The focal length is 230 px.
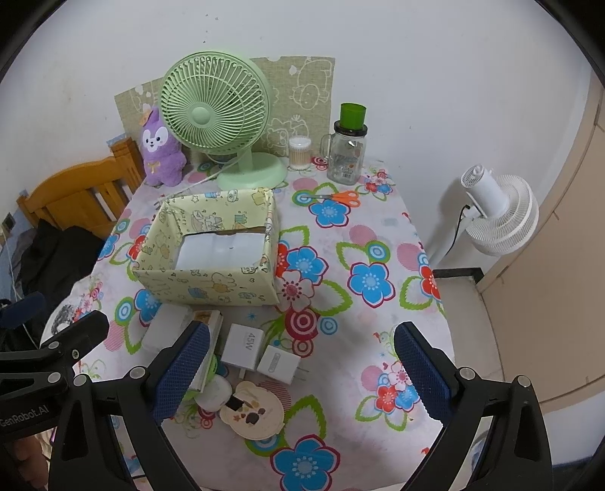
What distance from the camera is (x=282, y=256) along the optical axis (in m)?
0.396

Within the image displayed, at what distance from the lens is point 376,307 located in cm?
34.0

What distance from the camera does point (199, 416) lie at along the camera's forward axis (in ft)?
0.784

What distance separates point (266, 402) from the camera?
25.1 cm

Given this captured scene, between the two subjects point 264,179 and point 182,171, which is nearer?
point 264,179

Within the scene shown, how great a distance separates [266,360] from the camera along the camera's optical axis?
0.272 meters

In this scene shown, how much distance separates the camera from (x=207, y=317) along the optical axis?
11.85 inches

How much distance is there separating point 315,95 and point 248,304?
499 mm

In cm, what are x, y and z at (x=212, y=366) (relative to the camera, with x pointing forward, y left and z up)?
(26.5, 11.5, -14.1)

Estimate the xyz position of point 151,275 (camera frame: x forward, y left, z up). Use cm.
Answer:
(26.2, 19.8, -2.2)

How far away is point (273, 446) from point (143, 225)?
20.11 inches

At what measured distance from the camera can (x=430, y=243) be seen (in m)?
0.917

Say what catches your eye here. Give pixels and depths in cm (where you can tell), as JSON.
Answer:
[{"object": "bear card", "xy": [253, 413], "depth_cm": 24.1}, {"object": "white floor fan", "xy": [499, 211]}]

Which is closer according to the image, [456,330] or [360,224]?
[360,224]

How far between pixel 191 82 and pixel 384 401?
1.798ft

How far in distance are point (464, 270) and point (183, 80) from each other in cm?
154.3

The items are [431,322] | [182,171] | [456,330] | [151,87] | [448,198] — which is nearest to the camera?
[431,322]

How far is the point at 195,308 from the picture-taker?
1.095 feet
